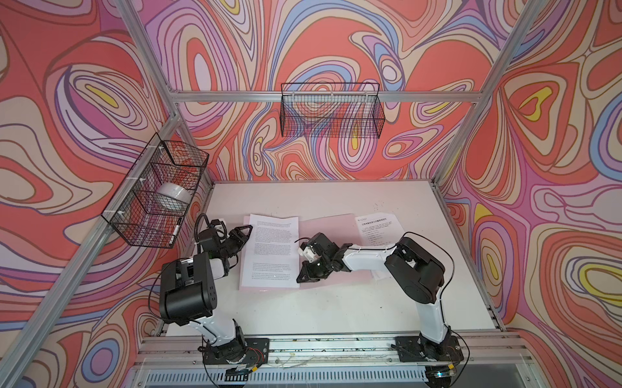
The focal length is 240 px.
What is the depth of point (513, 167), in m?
0.792
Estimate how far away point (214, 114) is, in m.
0.998
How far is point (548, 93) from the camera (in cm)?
67.6
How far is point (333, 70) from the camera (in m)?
0.887
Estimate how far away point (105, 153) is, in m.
0.643
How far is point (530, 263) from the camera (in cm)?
73.5
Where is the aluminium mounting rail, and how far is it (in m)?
(504, 349), 0.767 m
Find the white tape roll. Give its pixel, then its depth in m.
(169, 194), 0.720 m
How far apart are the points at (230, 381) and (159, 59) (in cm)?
108.9
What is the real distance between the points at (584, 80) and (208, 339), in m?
1.123
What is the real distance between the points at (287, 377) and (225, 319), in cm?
27.6
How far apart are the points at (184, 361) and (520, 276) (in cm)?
109.3
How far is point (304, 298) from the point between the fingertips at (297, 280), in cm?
6.7
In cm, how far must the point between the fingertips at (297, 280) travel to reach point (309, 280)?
10.3
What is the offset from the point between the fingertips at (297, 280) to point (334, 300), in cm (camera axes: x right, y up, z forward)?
13.6, -5.9, -3.5
